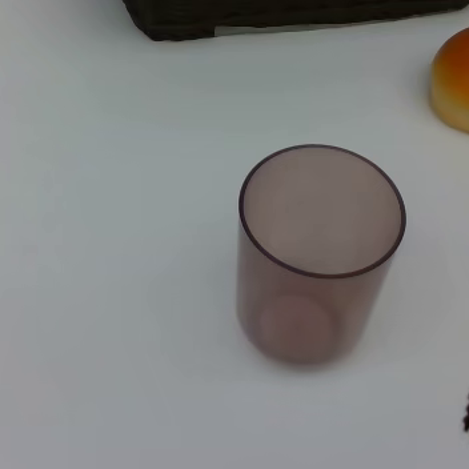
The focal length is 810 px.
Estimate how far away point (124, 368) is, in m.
0.39
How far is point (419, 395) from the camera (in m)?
0.38
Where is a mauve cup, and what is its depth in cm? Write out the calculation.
Position in the image: (321, 209)
Opposite edges: (318, 362), (324, 145)
Size in the image = sqrt((324 - 318)^2 + (362 - 145)^2) = 217 px
True size ≈ 10.2 cm
Distance = focal length * true size / size in the image = 810 * 10.2 / 217 = 38.1 cm
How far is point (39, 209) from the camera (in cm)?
45.1
